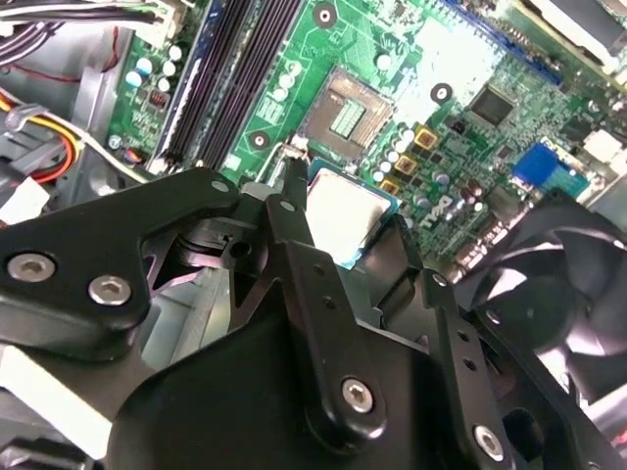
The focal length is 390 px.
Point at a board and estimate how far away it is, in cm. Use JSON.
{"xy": [404, 51], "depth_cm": 20.1}
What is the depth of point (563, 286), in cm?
16.3
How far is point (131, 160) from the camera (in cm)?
22.2
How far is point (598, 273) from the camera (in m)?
0.160
